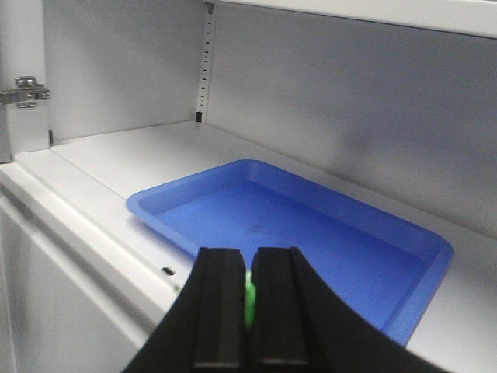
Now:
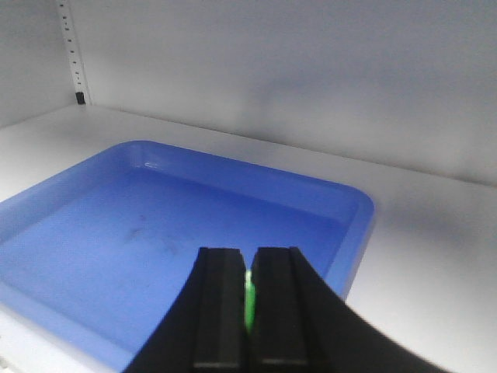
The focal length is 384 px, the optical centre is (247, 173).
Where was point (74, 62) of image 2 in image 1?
[203, 88]
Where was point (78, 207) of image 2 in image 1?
[211, 200]
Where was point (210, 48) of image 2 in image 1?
[323, 99]
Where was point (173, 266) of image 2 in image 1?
hidden
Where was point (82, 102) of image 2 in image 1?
[199, 121]
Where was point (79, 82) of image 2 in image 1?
[202, 104]
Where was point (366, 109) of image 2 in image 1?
[451, 174]
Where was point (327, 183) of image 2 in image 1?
[413, 225]
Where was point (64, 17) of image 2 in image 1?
[206, 52]
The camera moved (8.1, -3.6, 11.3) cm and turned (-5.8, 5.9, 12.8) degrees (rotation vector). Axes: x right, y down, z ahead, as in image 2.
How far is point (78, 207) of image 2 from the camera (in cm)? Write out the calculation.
Match in image 1: (211, 200)
Lens distortion: small
With the camera's turn undone = (211, 200) rotated by (5.8, -5.9, -12.8) degrees = (174, 173)
Disparity in x = 174 − 78 = 96 px
Pixels from centre = 174 − 247 = -73 px
Depth = (focal length × move right − pixels from centre × move ahead) ÷ disparity = (384 × 8.1 − (-73) × 11.3) ÷ 96 = (3110.4 − (-824.9)) ÷ 96 = 3935.3 ÷ 96 = 41.0 cm
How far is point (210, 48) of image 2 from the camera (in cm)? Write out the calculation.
Match in image 1: (323, 99)
Lens distortion: small
With the camera's turn undone = (323, 99) rotated by (5.8, -5.9, -12.8) degrees = (262, 48)
Disparity in x = 262 − 210 = 52 px
Pixels from centre = 262 − 247 = 15 px
Depth = (focal length × move right − pixels from centre × move ahead) ÷ disparity = (384 × 8.1 − 15 × 11.3) ÷ 52 = (3110.4 − 169.5) ÷ 52 = 2940.9 ÷ 52 = 56.6 cm
